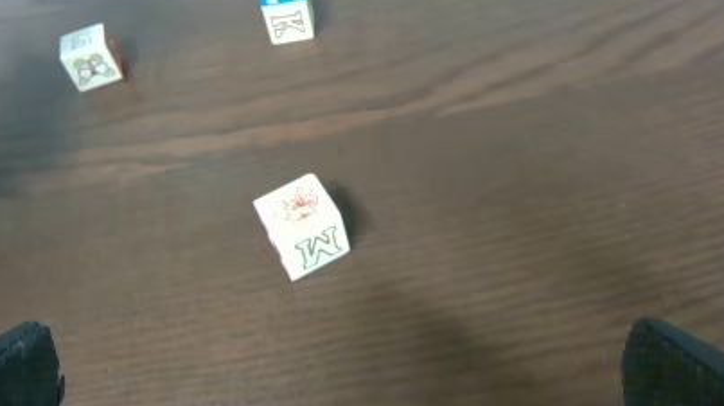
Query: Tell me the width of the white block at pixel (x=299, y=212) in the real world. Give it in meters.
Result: 0.032 m.
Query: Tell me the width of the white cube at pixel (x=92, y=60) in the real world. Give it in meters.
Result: 0.034 m.
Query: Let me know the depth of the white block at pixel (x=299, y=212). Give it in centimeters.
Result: 25.5 cm.
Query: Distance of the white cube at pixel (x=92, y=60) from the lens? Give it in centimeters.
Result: 37.6 cm.
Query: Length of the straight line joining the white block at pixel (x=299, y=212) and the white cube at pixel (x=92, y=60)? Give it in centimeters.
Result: 20.5 cm.
